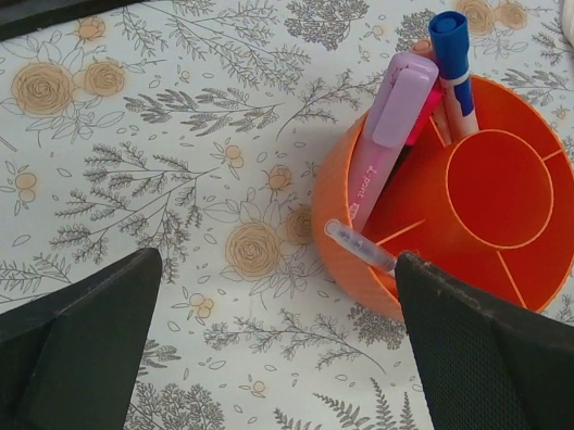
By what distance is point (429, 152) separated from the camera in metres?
0.237

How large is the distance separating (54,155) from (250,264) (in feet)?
0.496

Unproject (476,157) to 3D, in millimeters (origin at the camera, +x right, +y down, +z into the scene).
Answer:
(104, -31, 233)

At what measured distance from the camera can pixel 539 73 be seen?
0.384 meters

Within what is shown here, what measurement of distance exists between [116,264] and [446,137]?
193 mm

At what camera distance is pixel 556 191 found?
26.0cm

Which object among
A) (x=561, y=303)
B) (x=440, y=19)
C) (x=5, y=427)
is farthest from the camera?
(x=561, y=303)

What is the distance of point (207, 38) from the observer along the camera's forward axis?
31.8cm

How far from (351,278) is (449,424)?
14.4cm

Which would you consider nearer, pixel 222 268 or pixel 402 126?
pixel 402 126

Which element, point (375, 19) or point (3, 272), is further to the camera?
point (375, 19)

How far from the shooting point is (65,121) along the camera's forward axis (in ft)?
0.937

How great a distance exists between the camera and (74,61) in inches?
11.54

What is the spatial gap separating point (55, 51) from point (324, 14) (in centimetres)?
20.5

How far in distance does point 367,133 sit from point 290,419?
0.197 meters

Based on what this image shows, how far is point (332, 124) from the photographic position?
33.0 cm

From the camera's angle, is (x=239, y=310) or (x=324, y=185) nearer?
(x=324, y=185)

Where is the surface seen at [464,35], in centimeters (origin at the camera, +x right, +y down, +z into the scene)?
(8.2, -8.3, 19.5)

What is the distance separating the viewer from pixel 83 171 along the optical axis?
28.3 centimetres

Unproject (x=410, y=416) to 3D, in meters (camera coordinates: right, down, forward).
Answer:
(0.089, 0.145, 0.308)

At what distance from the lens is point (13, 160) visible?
0.274m

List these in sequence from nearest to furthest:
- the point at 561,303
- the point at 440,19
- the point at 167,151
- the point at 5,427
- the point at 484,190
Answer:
the point at 5,427
the point at 440,19
the point at 484,190
the point at 167,151
the point at 561,303

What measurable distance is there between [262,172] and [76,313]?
229mm
